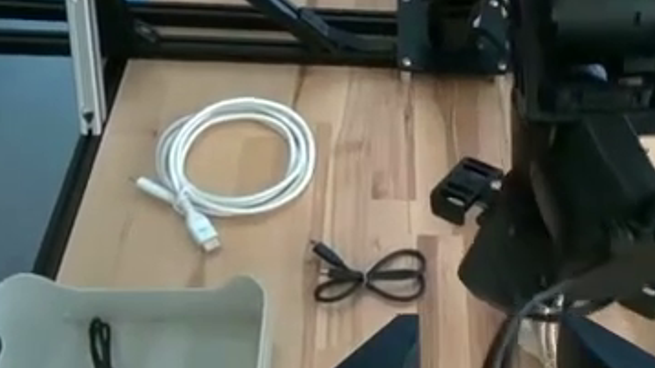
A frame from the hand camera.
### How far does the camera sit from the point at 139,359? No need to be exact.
Somewhere near 510 mm.

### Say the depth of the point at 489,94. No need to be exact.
Roughly 667 mm.

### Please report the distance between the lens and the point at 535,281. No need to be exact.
Around 324 mm.

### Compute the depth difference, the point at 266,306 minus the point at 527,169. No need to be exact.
My estimate is 116 mm.

